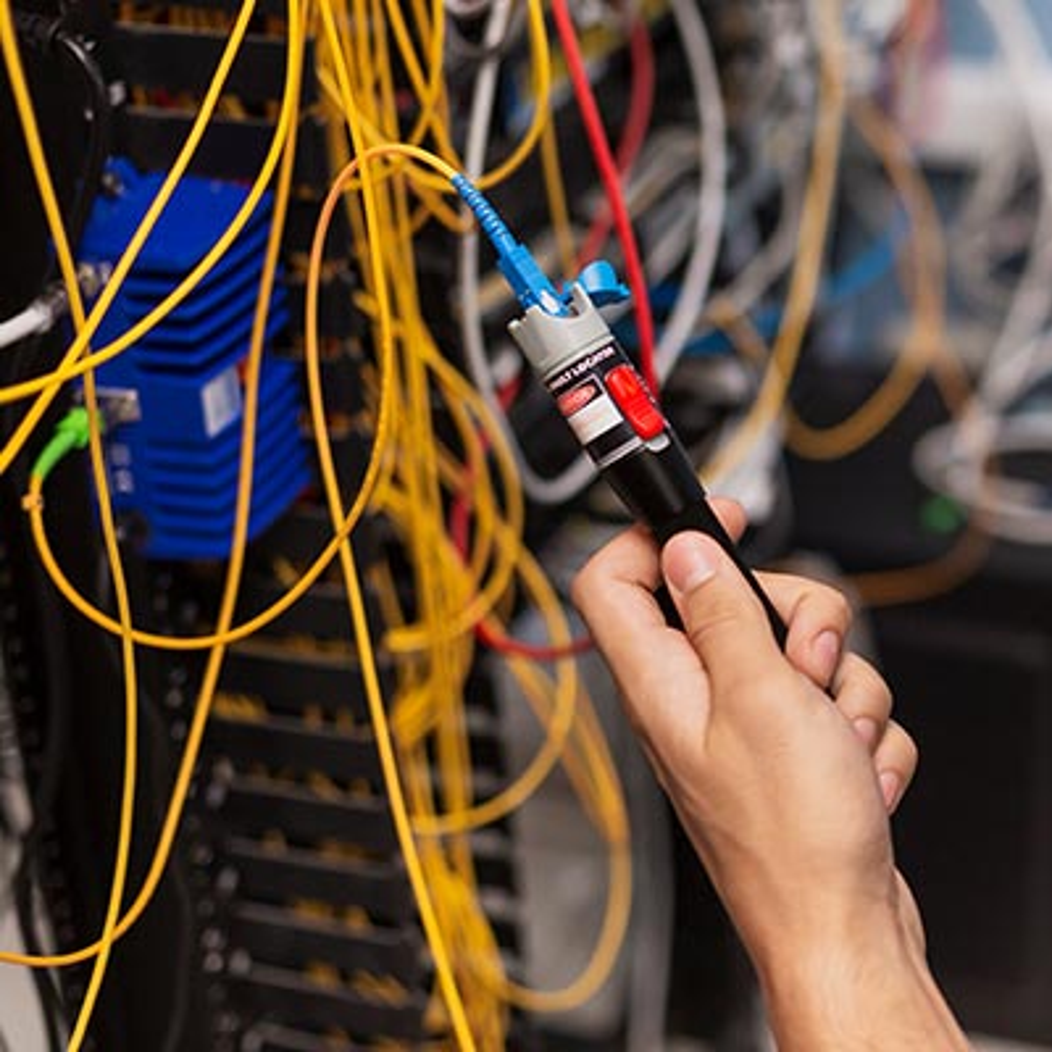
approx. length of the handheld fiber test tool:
17.6 cm
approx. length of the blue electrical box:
13.0 cm
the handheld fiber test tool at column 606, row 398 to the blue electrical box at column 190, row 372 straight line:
16.4 cm
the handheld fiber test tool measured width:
2.6 cm
